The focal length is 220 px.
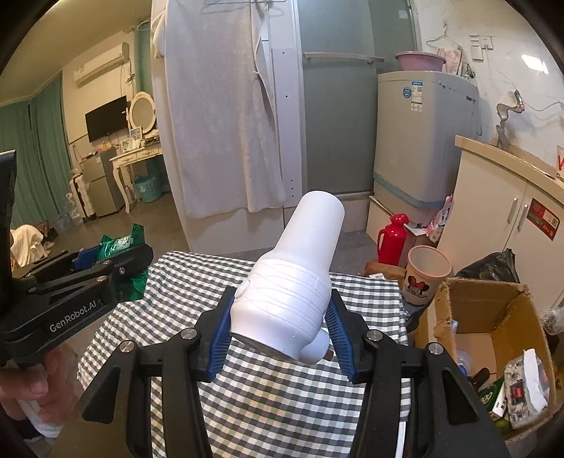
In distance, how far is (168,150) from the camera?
3.093 feet

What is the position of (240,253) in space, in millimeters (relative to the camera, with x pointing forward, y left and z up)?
(1377, 262, -109)

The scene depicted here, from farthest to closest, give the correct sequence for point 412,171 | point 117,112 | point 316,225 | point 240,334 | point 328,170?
1. point 117,112
2. point 328,170
3. point 412,171
4. point 316,225
5. point 240,334

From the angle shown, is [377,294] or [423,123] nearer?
[377,294]

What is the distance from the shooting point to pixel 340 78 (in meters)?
0.942

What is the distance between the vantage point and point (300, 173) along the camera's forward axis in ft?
3.987

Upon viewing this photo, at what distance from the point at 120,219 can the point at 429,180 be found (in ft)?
9.478

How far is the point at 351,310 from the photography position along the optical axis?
1.175ft

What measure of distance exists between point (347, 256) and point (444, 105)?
1003 millimetres

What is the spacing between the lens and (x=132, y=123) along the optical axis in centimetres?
190.4

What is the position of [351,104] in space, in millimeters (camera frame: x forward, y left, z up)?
(1030, -396, 755)

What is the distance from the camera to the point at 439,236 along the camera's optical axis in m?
0.884

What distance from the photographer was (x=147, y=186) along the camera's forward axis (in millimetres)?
2260

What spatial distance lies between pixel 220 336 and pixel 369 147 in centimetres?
137.0

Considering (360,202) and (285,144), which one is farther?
(360,202)

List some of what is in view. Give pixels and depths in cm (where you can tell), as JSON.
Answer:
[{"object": "red thermos", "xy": [393, 240], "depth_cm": 95.3}, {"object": "white hair dryer", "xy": [293, 292], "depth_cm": 8.7}, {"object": "washing machine", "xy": [427, 141], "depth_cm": 73.0}, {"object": "open cardboard box", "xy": [494, 310]}, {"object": "black bag", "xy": [490, 270]}, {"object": "pink bin", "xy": [428, 275], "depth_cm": 77.8}]

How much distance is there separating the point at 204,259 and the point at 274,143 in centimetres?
77.6

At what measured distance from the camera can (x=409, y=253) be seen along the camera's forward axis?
2.932 ft
